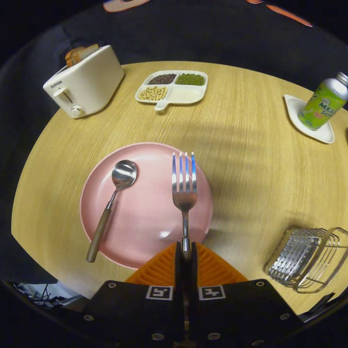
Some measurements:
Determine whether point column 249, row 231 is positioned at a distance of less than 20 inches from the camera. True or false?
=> true
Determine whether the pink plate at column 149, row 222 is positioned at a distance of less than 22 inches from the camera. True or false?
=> true
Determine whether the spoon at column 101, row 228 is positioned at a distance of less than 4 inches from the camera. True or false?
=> false
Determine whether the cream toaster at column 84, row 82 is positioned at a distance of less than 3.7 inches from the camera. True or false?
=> false
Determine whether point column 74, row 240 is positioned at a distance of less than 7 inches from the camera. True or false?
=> false
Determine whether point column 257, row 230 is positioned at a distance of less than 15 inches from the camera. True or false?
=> true
